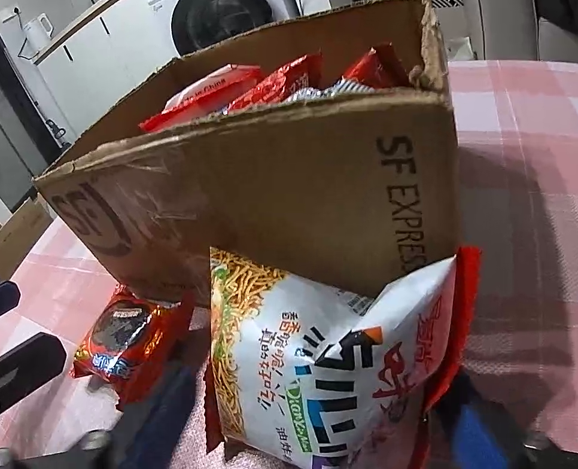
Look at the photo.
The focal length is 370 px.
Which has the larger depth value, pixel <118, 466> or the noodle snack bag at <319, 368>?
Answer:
the noodle snack bag at <319, 368>
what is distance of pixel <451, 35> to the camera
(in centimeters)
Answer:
217.5 centimeters
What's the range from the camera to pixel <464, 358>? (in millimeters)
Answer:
145 millimeters
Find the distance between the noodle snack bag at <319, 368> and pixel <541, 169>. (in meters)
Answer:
0.226 meters
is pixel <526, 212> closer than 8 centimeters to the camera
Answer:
no
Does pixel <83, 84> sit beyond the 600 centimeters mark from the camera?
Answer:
no
